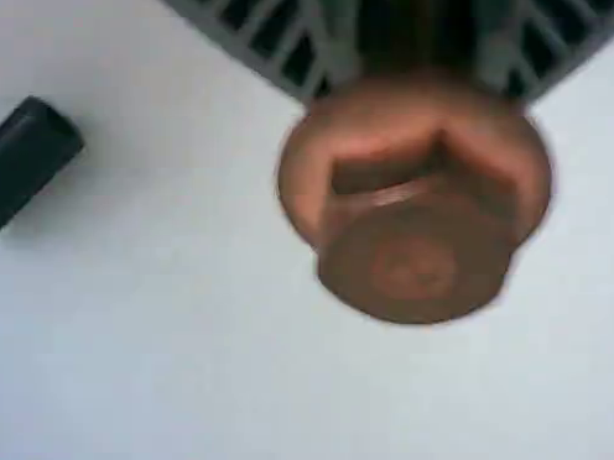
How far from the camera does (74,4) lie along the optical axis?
242 millimetres

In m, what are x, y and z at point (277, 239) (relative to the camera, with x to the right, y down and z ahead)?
(-0.014, 0.005, 0.279)

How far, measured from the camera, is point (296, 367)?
0.287 metres

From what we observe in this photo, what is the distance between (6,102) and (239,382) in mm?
171

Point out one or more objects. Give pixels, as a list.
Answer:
- copper bolt (416, 203)
- sleeve (9, 163)

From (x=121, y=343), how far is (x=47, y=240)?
0.060m

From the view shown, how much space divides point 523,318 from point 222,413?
0.169 metres

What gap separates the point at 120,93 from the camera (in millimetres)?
252

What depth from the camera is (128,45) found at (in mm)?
251

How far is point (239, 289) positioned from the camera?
27.6cm

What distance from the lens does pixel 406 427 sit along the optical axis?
1.002 feet

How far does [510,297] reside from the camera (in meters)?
0.314

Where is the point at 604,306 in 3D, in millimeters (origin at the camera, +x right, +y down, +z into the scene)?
(164, 42, 329)

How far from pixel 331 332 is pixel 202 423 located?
7.9 cm

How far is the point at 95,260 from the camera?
0.844ft
